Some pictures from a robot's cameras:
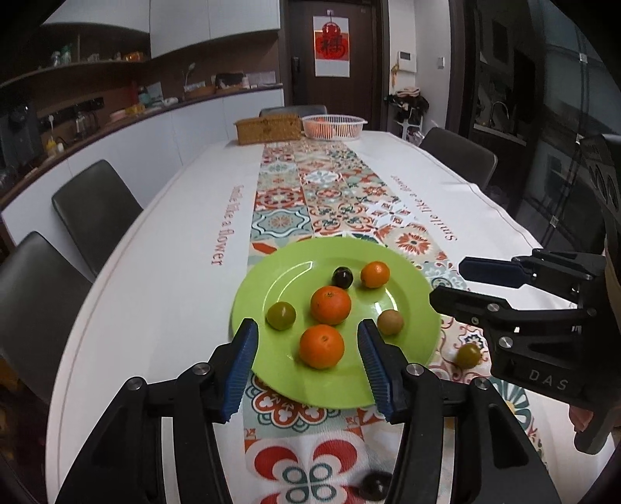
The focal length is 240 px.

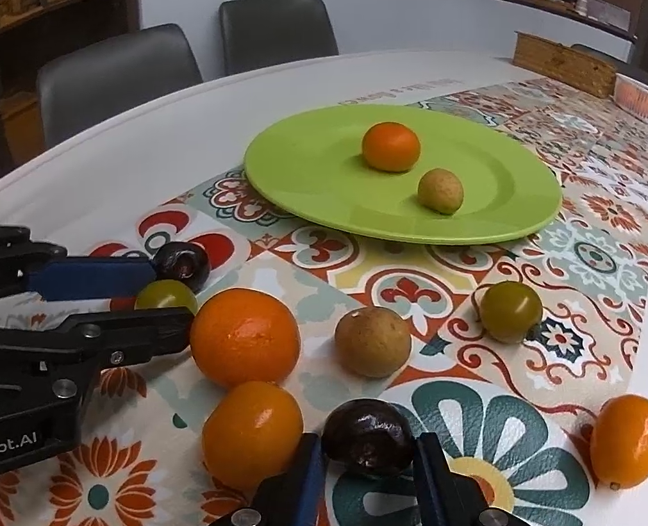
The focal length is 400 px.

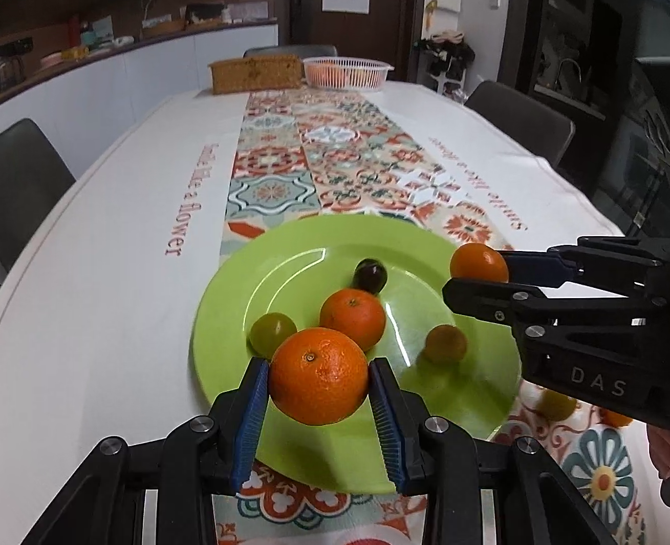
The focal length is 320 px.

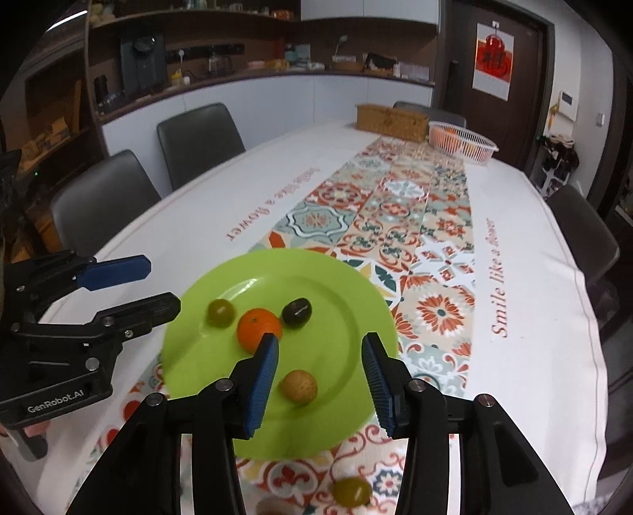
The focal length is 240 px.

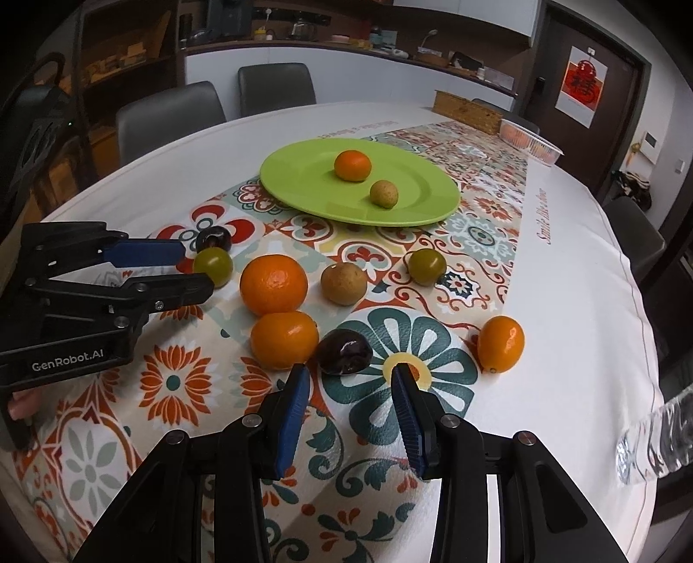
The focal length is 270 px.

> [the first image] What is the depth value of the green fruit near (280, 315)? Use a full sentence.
The green fruit near (280, 315) lies at roughly 0.227 m from the camera.
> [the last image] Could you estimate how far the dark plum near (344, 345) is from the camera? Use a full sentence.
The distance from the camera to the dark plum near (344, 345) comes out to 0.128 m.
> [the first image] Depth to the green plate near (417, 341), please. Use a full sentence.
The estimated depth of the green plate near (417, 341) from the camera is 0.207 m.
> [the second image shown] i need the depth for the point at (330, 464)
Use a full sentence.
Measured from the camera, the point at (330, 464) is 0.120 m away.
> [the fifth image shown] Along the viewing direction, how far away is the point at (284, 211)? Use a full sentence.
The scene depth at the point at (284, 211) is 0.233 m.
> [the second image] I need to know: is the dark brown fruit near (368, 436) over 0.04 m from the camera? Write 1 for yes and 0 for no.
1
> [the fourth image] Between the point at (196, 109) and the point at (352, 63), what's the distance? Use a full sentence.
The Euclidean distance from the point at (196, 109) to the point at (352, 63) measures 1.310 m.
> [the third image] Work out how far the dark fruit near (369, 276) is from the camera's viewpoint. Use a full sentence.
The camera is separated from the dark fruit near (369, 276) by 0.217 m.
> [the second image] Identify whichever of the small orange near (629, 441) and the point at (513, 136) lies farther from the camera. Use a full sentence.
As for the small orange near (629, 441) and the point at (513, 136), the farther away is the point at (513, 136).
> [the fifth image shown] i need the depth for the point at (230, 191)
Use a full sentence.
The point at (230, 191) sits 0.252 m from the camera.
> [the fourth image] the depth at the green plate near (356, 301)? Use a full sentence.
Looking through the camera, the green plate near (356, 301) is about 0.237 m away.
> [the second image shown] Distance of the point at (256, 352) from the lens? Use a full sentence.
Measured from the camera, the point at (256, 352) is 0.124 m away.
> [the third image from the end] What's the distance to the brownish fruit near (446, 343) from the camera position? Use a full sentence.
The camera is separated from the brownish fruit near (446, 343) by 0.179 m.
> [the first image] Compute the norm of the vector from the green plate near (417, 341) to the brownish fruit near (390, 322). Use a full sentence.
From the green plate near (417, 341) to the brownish fruit near (390, 322) it is 0.035 m.
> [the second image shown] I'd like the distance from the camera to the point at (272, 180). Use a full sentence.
The camera is separated from the point at (272, 180) by 0.237 m.
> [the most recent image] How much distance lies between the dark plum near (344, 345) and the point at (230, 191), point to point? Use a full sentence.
The distance separating the dark plum near (344, 345) and the point at (230, 191) is roughly 0.225 m.
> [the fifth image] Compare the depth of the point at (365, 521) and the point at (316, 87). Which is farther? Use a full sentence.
For the point at (365, 521) versus the point at (316, 87), the deeper object is the point at (316, 87).
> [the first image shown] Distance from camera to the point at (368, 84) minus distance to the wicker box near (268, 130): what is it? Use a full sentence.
Along the depth axis, the point at (368, 84) lies beyond the wicker box near (268, 130) by 0.981 m.
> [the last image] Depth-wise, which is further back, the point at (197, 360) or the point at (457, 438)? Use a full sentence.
Seen from the camera, of the point at (197, 360) and the point at (457, 438) the further one is the point at (197, 360).
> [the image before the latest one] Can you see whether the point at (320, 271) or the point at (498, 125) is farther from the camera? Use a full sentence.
Given the point at (320, 271) and the point at (498, 125), the farther one from the lens is the point at (498, 125).
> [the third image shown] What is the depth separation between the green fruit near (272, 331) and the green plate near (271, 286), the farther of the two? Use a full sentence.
The distance from the camera to the green plate near (271, 286) exceeds that to the green fruit near (272, 331) by 0.046 m.
